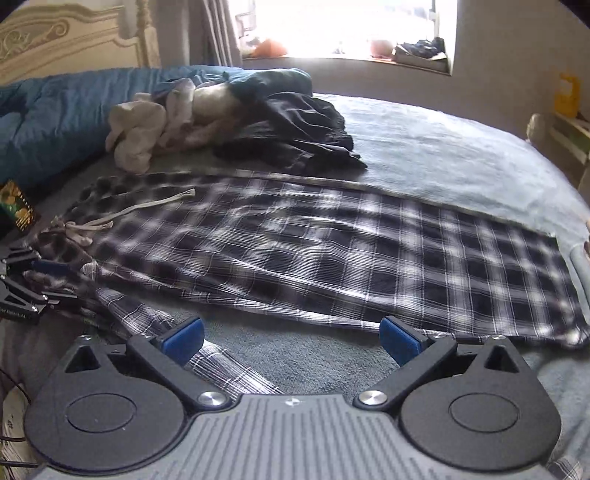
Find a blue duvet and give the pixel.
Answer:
(55, 110)

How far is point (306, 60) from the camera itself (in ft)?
4.92

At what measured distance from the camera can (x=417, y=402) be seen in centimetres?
5.1

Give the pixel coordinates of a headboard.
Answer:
[66, 40]

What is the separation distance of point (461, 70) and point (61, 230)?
6.345 ft

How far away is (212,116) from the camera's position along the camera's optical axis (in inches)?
23.23

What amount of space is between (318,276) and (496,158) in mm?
640

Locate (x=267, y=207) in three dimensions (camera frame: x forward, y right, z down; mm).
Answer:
(400, -39, -66)

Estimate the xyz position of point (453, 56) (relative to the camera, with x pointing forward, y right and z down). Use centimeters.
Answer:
(111.5, 95.2, -117.1)

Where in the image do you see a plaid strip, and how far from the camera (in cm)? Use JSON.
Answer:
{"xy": [221, 365], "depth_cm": 23.7}

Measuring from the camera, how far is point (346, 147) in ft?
1.78

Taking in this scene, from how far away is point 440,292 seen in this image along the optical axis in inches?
10.88

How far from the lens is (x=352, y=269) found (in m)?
0.31

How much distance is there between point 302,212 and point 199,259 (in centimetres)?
16.0

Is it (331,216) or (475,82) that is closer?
(331,216)

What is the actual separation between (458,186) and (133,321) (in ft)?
1.80

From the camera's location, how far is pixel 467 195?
0.42 metres

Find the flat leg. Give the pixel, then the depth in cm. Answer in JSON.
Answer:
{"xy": [332, 258], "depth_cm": 32.4}

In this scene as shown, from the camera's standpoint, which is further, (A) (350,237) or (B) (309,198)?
(B) (309,198)

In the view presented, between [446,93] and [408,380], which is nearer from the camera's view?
[408,380]

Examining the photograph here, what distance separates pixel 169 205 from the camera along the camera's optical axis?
1.398 ft
